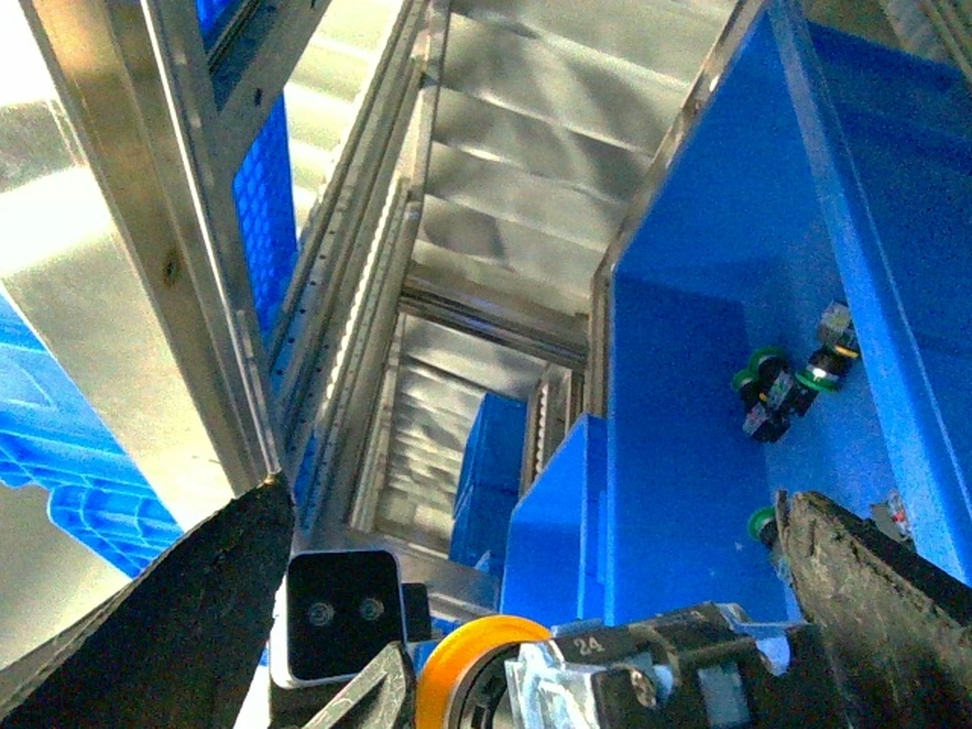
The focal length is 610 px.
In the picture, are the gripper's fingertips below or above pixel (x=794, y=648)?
above
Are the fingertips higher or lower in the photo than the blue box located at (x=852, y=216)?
lower
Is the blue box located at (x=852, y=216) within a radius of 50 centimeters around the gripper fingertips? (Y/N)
Y
